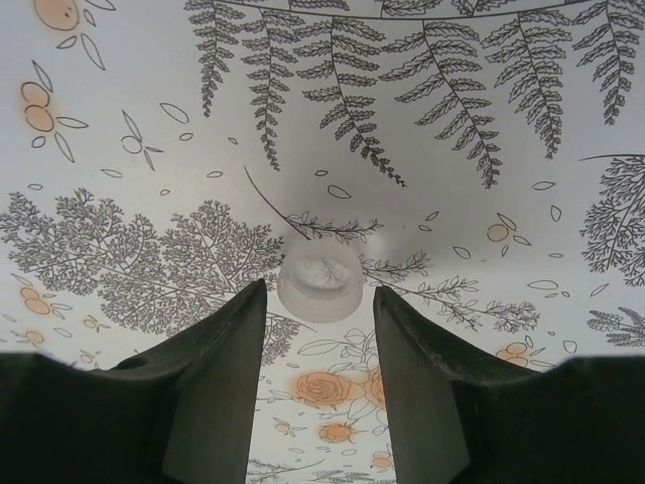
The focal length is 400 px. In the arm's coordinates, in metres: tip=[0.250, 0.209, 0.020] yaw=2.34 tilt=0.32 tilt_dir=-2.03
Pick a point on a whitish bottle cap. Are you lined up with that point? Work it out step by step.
Whitish bottle cap: at (319, 281)
Where the gripper would land: (323, 273)
Error right in the picture ≈ -0.002 m
Error up in the picture ≈ -0.005 m
Picture right, in the arm's axes = (cos(yaw), sin(yaw)) = (cos(2.34), sin(2.34)) = (-0.696, 0.718)
Picture up, in the arm's axes = (-sin(yaw), cos(yaw)) = (-0.718, -0.696)
Move = error right × picture right + error up × picture up = -0.002 × (-0.696, 0.718) + (-0.005) × (-0.718, -0.696) = (0.005, 0.002) m
Target = tip + move = (0.250, 0.209) + (0.005, 0.002) = (0.255, 0.211) m
Distance to move = √(0.005² + 0.002²) = 0.005 m
Lined up (within 0.02 m)? 0.005 < 0.02, so yes
